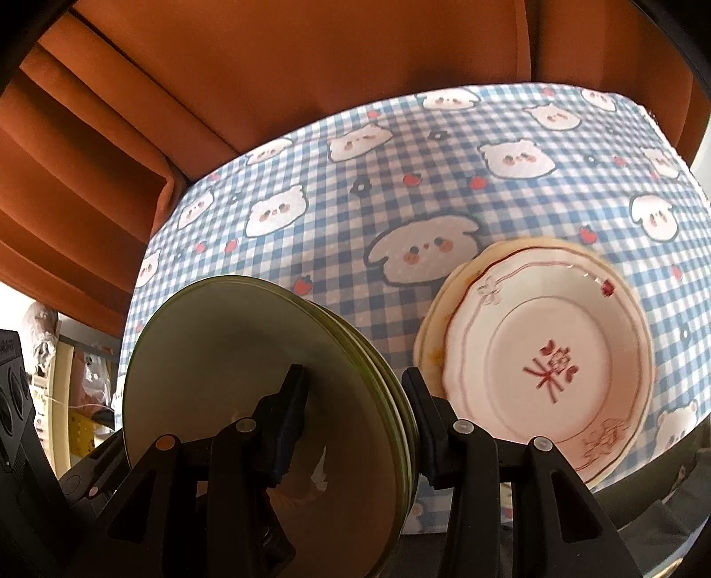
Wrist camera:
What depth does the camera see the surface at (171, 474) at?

That's 0.048 m.

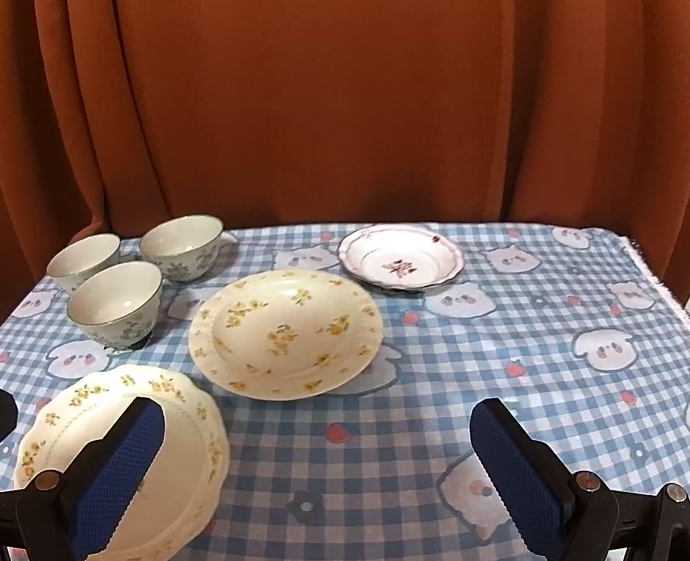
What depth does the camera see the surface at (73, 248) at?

That's 0.472 m.

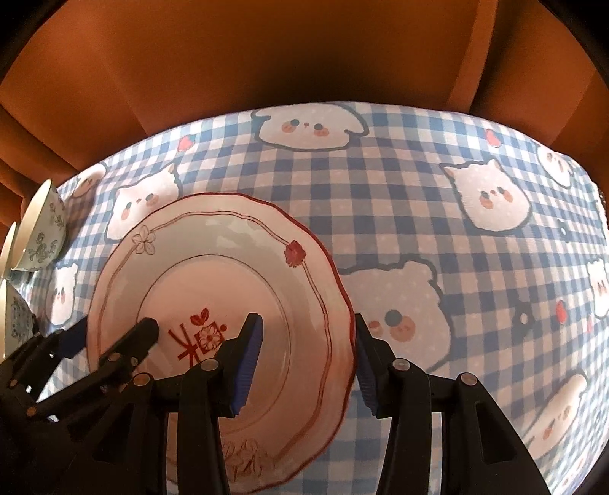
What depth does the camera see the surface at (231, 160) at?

That's 0.189 m.

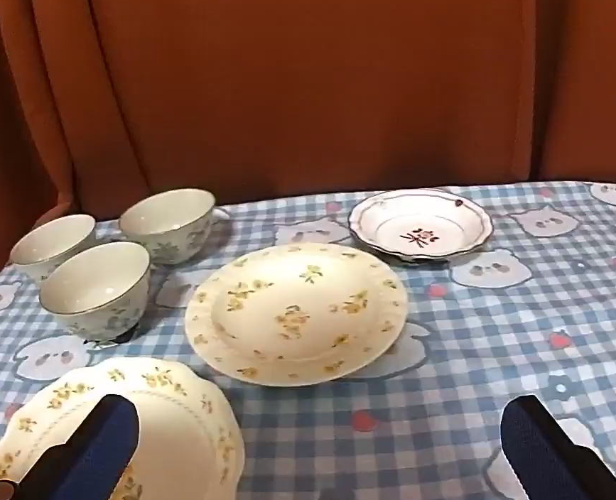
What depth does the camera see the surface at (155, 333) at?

That's 0.429 m.

